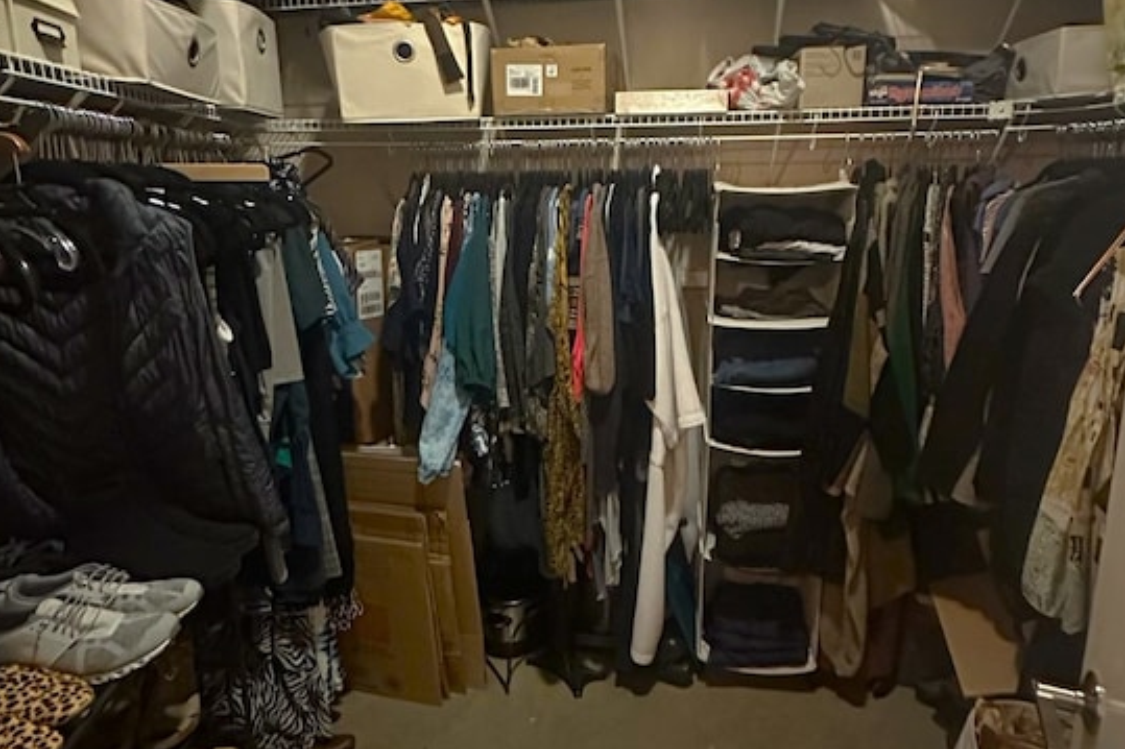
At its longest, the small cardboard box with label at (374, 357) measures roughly 1.5 ft.
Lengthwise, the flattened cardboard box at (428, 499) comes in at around 1.8 ft.
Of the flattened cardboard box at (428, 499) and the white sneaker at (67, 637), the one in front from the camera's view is the white sneaker.
